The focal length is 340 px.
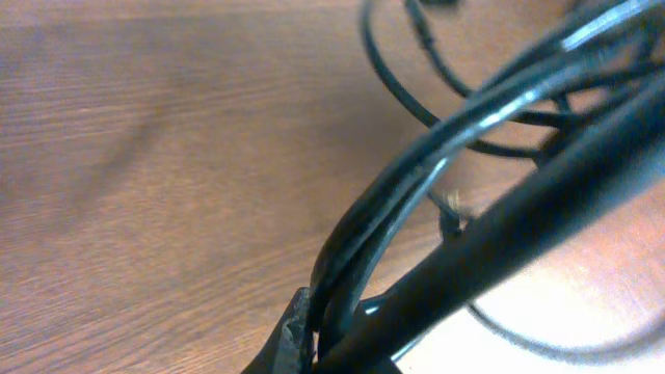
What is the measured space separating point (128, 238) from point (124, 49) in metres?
0.163

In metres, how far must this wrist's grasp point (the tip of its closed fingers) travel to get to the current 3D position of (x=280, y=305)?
0.176

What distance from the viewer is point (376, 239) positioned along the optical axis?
8.4 centimetres

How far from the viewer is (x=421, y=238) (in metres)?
0.310

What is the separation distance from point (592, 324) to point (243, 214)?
0.358 m

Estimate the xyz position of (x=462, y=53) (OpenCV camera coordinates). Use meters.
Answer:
(0.156, -0.162, 0.404)

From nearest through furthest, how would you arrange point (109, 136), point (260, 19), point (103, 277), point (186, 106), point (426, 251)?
point (103, 277), point (109, 136), point (186, 106), point (426, 251), point (260, 19)

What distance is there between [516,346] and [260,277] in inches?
9.43

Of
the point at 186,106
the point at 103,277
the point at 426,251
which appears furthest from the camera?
the point at 426,251

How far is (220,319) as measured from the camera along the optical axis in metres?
0.243

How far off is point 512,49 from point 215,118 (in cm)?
38.3

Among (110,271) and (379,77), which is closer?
(110,271)

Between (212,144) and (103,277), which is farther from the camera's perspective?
(212,144)

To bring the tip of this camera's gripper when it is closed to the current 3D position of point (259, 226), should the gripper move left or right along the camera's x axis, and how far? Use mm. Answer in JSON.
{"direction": "left", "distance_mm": 58}

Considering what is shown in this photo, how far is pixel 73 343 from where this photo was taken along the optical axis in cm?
21.4

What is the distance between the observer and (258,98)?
306 mm

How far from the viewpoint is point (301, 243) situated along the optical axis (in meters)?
0.276

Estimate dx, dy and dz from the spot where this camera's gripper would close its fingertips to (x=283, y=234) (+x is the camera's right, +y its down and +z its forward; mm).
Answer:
(-40, 4, 179)

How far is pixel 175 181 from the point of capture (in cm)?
26.3

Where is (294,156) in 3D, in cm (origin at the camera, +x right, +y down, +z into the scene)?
(-3.4, -2.8, 29.9)

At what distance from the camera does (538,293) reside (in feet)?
1.077

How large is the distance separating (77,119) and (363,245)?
0.275 metres

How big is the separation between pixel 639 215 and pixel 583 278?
0.136 m

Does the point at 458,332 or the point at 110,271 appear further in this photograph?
the point at 458,332

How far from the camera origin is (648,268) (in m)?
0.381

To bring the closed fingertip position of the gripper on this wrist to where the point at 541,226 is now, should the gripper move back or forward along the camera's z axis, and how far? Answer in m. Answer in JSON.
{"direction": "back", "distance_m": 0.046}

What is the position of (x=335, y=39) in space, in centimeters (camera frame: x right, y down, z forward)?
(0.2, -15.5, 35.3)
